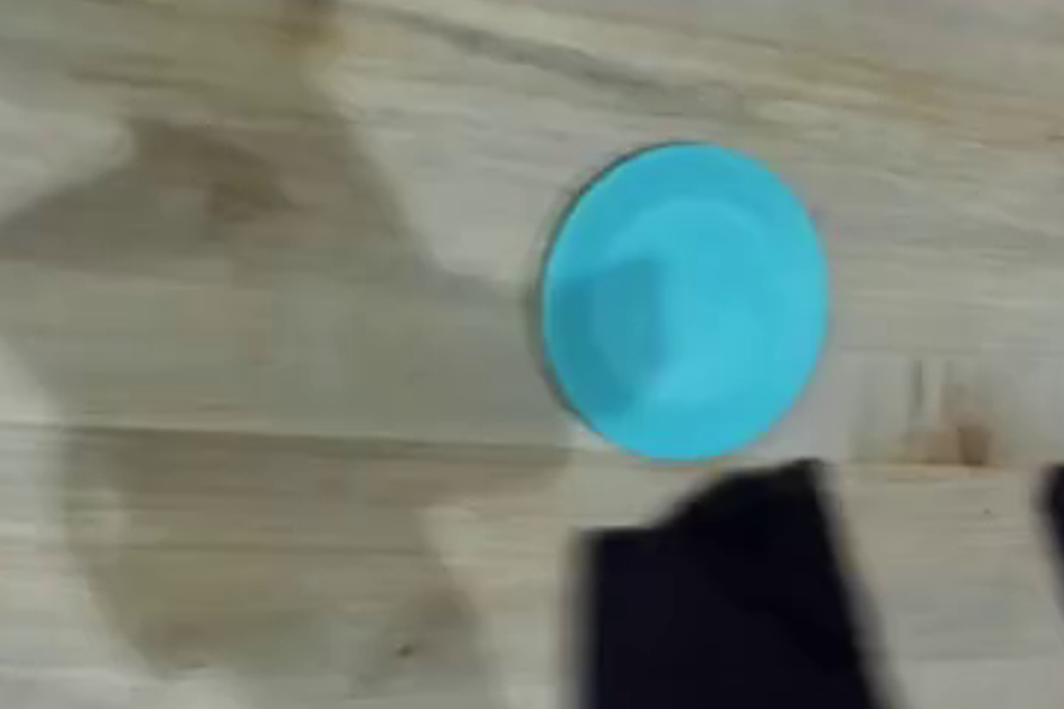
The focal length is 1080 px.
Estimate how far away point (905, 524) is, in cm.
46.6
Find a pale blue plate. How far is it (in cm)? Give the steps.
Location: (687, 273)
Endpoints: (685, 146), (685, 459)
Size in pixels = 459 - 146 = 313 px
True size ~ 11.4 cm
Distance from the camera = focal length * true size / size in pixels = 1080 * 11.4 / 313 = 39.3 cm
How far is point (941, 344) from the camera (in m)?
0.456
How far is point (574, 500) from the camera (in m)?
0.394
